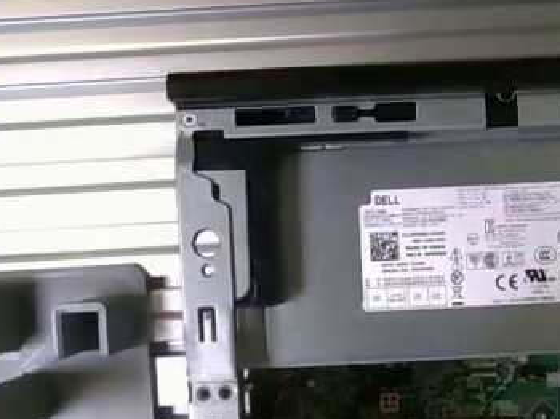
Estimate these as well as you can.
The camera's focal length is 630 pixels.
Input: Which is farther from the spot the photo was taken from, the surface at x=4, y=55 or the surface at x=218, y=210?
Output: My answer is the surface at x=4, y=55.
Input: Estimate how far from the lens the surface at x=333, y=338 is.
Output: I'd say 22cm.
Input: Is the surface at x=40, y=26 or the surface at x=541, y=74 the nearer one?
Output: It looks like the surface at x=541, y=74 is nearer.
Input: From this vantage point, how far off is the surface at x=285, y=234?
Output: 22cm.
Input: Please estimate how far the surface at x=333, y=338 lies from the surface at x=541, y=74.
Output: About 11cm, straight-line.
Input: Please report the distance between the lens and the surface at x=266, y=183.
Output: Somewhere near 22cm.
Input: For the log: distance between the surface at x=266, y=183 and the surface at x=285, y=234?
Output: About 2cm, straight-line.
